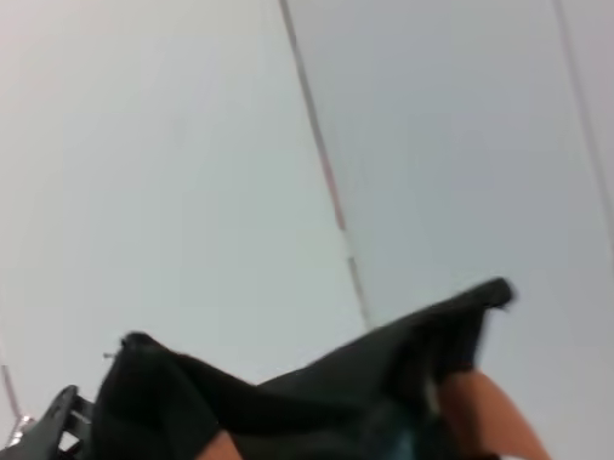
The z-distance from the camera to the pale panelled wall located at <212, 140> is 84.5 centimeters.
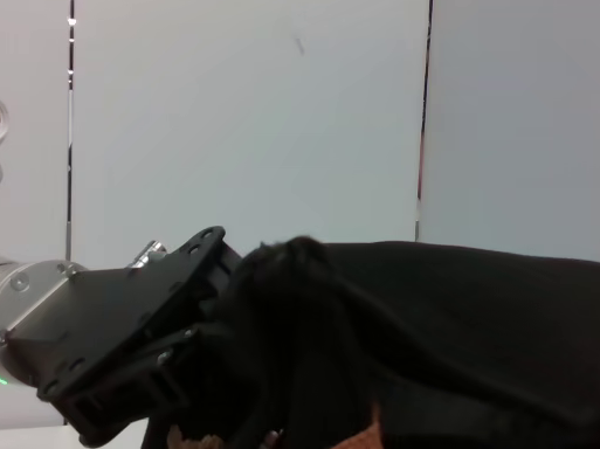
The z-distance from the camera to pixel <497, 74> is 77.6 centimeters.
